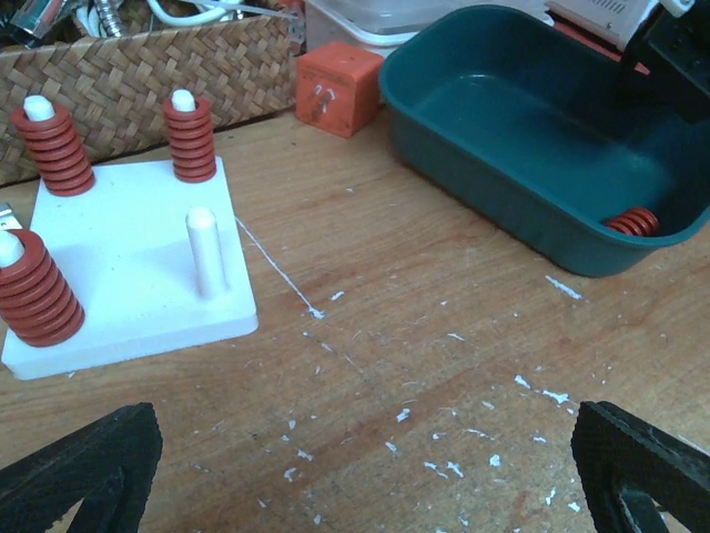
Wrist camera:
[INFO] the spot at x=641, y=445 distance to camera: 71 mm
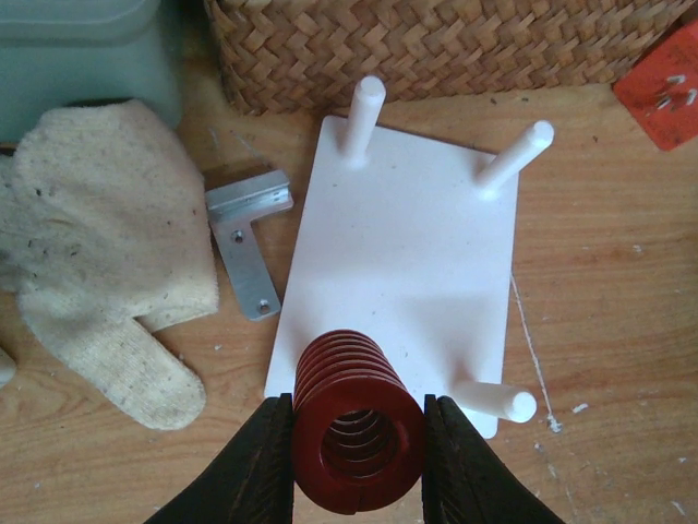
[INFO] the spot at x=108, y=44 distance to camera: 152 mm
